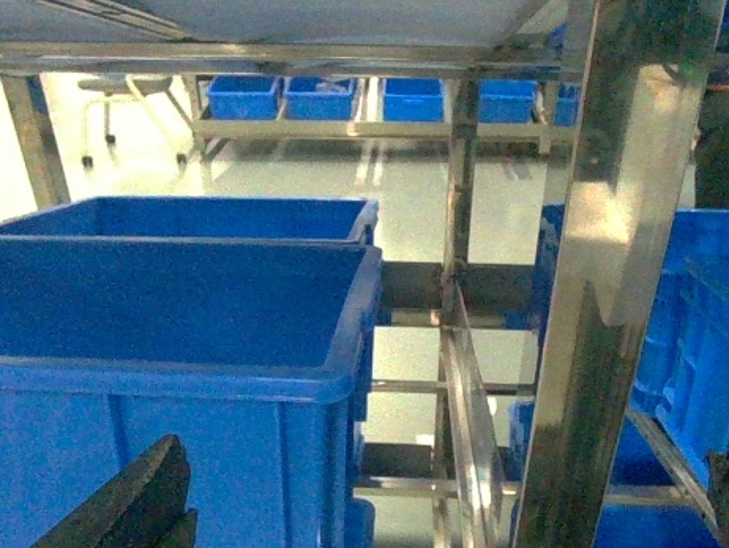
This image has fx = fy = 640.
Say the depth of the point at [467, 275]. [meters] Answer in JSON. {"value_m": 1.08}
Which is closer to where the photo was taken from, the point at [51, 465] or the point at [423, 267]? Answer in JSON. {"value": "point at [51, 465]"}
Find the distance between the point at [264, 499] and the point at [448, 182]. [meters] Answer in JSON. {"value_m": 0.71}
Of the two, the point at [448, 182] and the point at [264, 499], which is closest to the camera? Answer in JSON. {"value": "point at [264, 499]"}
